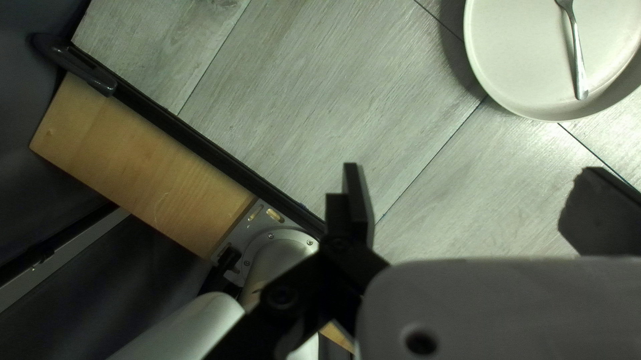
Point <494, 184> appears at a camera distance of 494 mm.
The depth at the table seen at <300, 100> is 466 mm.
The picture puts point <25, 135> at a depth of 448 mm.
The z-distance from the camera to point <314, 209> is 507 mm.
